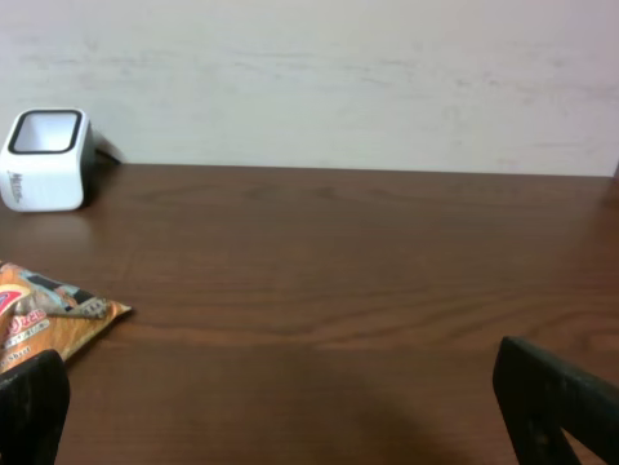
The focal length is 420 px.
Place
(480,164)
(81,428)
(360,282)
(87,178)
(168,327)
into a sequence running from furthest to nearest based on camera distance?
(480,164) > (87,178) > (360,282) > (168,327) > (81,428)

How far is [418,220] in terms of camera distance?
0.498m

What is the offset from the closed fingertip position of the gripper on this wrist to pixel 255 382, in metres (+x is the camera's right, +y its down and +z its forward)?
(-0.028, 0.068, 0.190)

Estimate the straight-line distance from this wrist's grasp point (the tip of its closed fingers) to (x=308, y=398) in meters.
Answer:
0.198

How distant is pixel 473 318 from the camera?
361 millimetres

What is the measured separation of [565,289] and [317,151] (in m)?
0.334

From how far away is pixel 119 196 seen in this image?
19.32 inches

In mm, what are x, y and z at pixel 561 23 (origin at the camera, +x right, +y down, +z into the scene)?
(305, -254, 532)

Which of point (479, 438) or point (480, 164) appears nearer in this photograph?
point (479, 438)

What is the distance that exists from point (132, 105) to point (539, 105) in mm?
542

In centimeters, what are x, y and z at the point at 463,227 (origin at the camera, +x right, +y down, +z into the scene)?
(17.2, -0.5, 48.9)

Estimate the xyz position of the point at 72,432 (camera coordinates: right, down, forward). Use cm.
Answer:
(-14.3, 12.1, 24.0)

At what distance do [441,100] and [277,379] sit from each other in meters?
0.438

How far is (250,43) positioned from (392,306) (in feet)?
1.182

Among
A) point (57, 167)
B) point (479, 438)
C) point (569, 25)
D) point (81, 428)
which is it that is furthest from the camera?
point (569, 25)

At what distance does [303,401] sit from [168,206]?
298 mm

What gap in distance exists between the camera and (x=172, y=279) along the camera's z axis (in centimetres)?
36.9

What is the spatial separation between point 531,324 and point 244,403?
0.800 ft

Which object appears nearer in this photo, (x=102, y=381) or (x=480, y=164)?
(x=102, y=381)

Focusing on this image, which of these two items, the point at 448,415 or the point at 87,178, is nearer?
the point at 448,415

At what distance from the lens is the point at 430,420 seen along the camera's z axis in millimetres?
273

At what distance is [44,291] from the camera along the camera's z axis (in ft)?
0.912

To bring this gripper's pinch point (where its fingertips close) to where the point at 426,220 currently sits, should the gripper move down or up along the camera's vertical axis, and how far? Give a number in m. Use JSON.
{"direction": "up", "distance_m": 0.049}

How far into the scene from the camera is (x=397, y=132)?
0.585 meters

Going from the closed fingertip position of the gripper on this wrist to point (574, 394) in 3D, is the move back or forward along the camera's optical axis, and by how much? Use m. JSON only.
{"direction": "back", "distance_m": 0.021}

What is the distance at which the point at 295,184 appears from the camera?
1.828 feet

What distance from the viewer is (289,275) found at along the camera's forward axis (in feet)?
1.278
